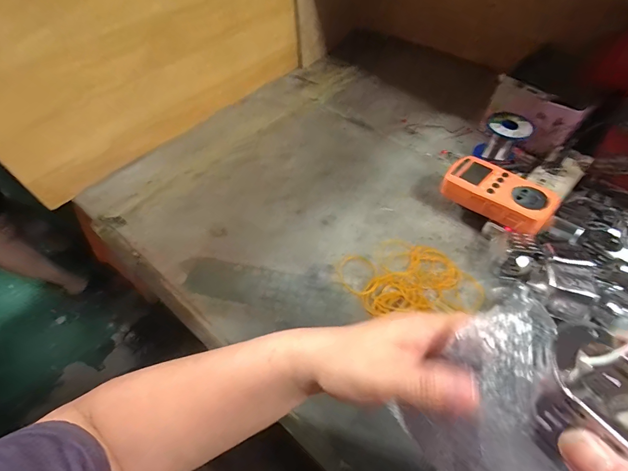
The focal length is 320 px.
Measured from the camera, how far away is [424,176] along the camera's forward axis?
0.512 meters

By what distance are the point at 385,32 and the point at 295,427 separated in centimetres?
90.1

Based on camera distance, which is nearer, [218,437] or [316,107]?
[218,437]

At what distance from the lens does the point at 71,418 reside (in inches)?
10.25

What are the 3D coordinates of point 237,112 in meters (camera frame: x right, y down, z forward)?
(-0.144, -0.232, 0.605)

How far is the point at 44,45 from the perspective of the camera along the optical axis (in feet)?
1.165

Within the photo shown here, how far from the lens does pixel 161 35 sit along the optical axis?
0.474 meters

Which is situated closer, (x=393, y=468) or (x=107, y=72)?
(x=393, y=468)

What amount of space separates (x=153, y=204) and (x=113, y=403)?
0.299m

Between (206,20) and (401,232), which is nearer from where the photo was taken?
(401,232)

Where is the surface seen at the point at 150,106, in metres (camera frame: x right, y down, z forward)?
(-0.270, -0.212, 0.528)

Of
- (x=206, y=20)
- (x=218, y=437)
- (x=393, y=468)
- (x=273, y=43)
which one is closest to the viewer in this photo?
(x=218, y=437)

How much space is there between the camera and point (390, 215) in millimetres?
464

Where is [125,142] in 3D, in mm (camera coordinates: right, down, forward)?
(-312, -153, 530)

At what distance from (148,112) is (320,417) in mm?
521

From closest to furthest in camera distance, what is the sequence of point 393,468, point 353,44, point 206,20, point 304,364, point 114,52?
point 304,364
point 393,468
point 114,52
point 206,20
point 353,44

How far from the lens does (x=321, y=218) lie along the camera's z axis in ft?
1.485

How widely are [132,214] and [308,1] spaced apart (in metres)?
0.505

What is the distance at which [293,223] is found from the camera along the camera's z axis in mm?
449

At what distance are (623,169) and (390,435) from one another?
0.457 m

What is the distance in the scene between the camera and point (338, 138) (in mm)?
555

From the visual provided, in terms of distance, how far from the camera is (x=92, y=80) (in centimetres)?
42.9

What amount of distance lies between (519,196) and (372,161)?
215mm
